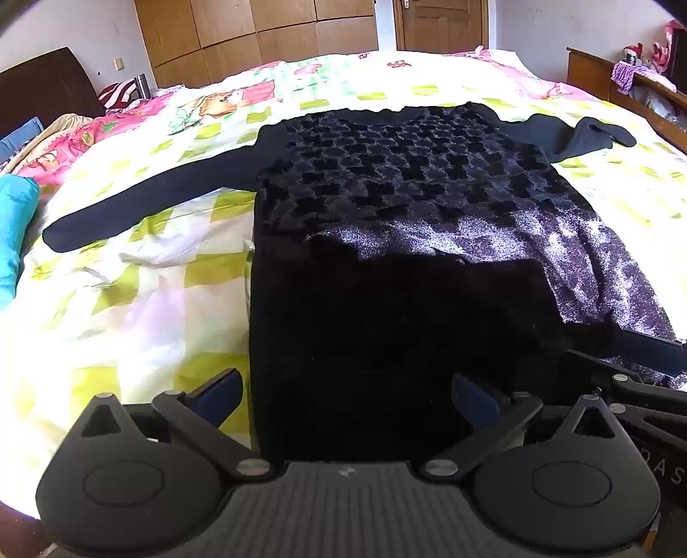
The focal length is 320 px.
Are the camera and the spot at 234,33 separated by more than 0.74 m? yes
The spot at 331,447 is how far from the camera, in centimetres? 15.4 cm
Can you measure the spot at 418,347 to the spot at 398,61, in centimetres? 77.8 cm
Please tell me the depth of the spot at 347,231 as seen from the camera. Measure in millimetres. 228 mm
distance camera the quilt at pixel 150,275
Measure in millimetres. 229 mm
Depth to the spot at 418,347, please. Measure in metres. 0.180 m
